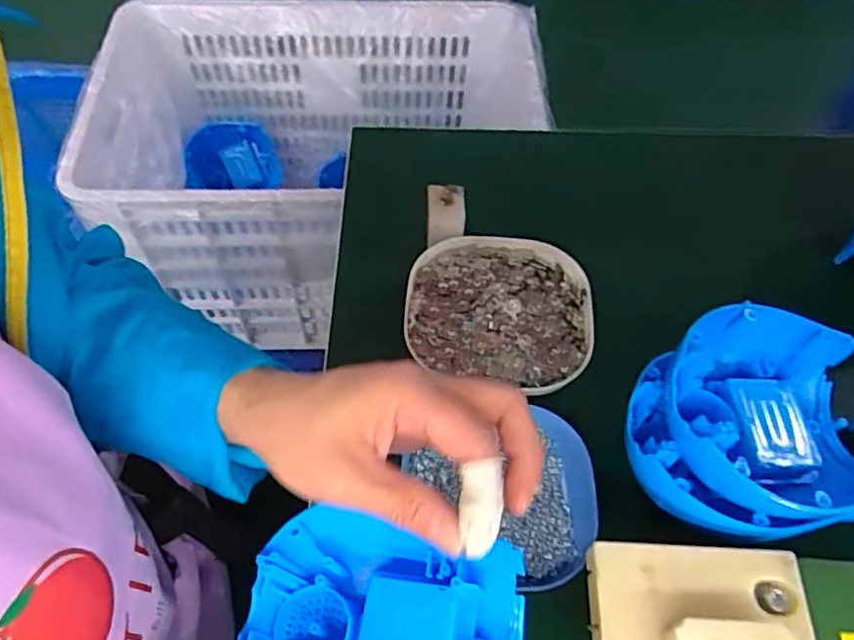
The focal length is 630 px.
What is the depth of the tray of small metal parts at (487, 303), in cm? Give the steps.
Opposite edges: (458, 186), (458, 375)
True span ~ 14.7 cm
Apparent span = 375 - 186 = 189 px
Distance from the camera = focal length * true span / apparent span = 630 * 14.7 / 189 = 49.0 cm
